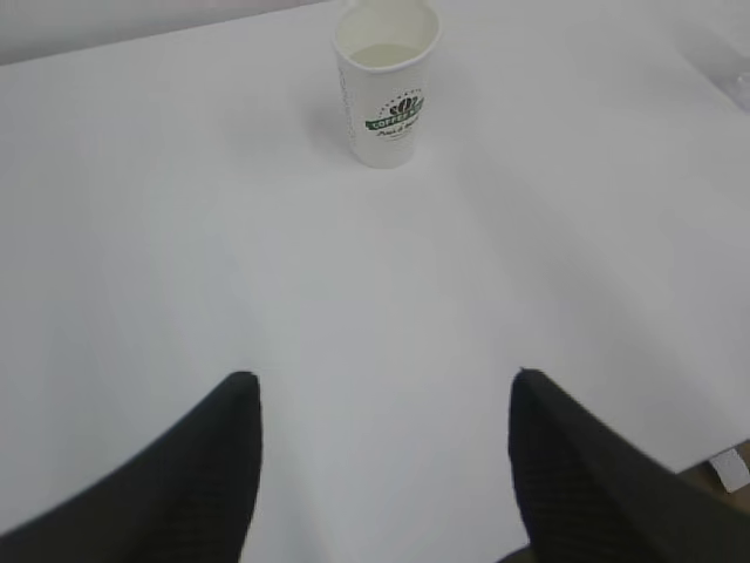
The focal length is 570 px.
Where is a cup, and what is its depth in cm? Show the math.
Pixel: (387, 38)
Edge pixels: (341, 83), (425, 83)
Apparent size = 425 − 341 = 84 px
Physical size ≈ 5.8 cm
Depth = focal length × physical size / apparent size = 570 × 5.8 / 84 = 39.4 cm
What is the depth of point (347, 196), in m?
0.46
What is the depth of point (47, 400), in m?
0.38
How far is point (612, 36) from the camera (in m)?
0.55
